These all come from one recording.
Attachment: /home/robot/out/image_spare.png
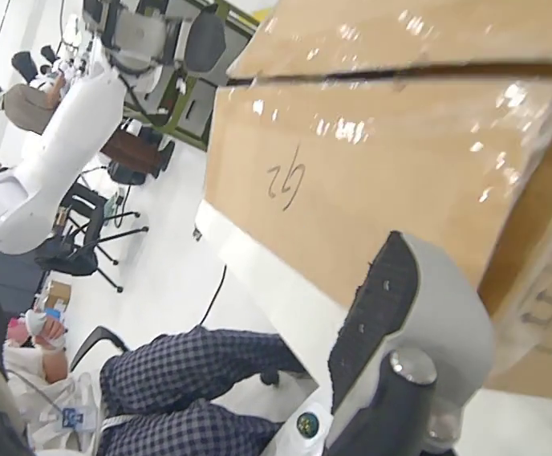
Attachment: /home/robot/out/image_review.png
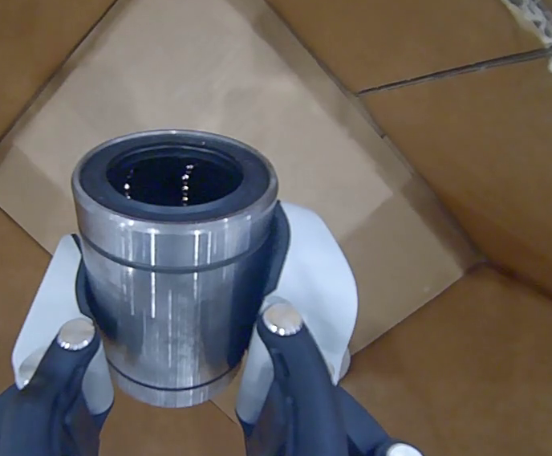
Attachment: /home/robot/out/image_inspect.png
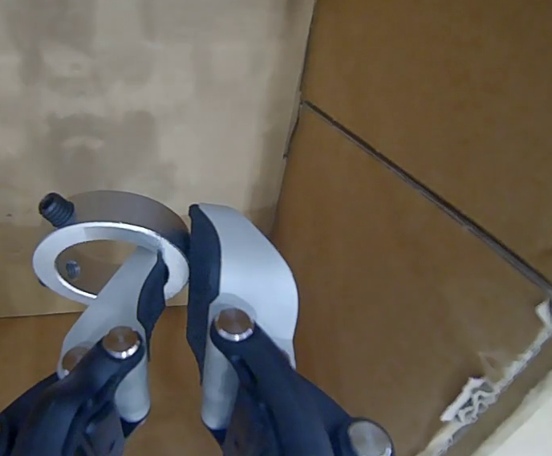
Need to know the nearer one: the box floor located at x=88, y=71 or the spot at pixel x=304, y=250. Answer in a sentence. The nearer to the camera, of the box floor located at x=88, y=71 and the spot at pixel x=304, y=250, is the box floor located at x=88, y=71.
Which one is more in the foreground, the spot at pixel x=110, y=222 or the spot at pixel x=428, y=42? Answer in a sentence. The nearer to the camera, of the spot at pixel x=110, y=222 and the spot at pixel x=428, y=42, is the spot at pixel x=110, y=222.
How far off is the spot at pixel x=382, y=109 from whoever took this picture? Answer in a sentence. The spot at pixel x=382, y=109 is at a depth of 0.152 metres.
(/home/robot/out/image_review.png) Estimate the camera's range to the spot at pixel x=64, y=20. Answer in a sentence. The depth of the spot at pixel x=64, y=20 is 0.181 metres.
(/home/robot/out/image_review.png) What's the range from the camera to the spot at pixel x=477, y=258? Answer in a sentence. The range from the camera to the spot at pixel x=477, y=258 is 0.297 metres.
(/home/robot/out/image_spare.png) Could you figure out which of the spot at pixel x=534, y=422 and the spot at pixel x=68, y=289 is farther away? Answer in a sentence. Looking at the spot at pixel x=534, y=422 and the spot at pixel x=68, y=289, the one further back is the spot at pixel x=68, y=289.
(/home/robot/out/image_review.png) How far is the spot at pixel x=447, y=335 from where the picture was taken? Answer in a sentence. Seen from the camera, the spot at pixel x=447, y=335 lies at a depth of 0.267 metres.
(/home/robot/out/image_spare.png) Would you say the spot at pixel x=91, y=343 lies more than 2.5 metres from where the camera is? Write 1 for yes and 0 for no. 0
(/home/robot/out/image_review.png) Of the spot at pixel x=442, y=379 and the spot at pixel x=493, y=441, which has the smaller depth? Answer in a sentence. For the spot at pixel x=442, y=379 versus the spot at pixel x=493, y=441, closer to the camera is the spot at pixel x=493, y=441.
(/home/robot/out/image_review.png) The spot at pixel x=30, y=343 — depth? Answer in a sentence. The distance from the camera to the spot at pixel x=30, y=343 is 0.077 metres.
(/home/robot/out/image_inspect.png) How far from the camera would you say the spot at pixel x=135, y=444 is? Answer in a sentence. Looking through the camera, the spot at pixel x=135, y=444 is about 0.182 metres away.
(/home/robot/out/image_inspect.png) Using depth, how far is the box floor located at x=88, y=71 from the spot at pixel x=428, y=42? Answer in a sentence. The Euclidean distance from the box floor located at x=88, y=71 to the spot at pixel x=428, y=42 measures 0.138 metres.
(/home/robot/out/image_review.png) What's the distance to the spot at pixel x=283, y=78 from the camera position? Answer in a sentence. The camera sees the spot at pixel x=283, y=78 at a depth of 0.247 metres.
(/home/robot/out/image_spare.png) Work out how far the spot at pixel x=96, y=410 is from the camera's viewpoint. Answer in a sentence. In camera coordinates, the spot at pixel x=96, y=410 has a depth of 0.871 metres.
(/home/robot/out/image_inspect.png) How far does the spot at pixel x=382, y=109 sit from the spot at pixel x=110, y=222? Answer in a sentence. distance from the spot at pixel x=110, y=222 to the spot at pixel x=382, y=109 is roughly 0.107 metres
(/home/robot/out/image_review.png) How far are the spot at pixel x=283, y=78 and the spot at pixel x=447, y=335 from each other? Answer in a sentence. The 3D distance between the spot at pixel x=283, y=78 and the spot at pixel x=447, y=335 comes to 0.193 metres.
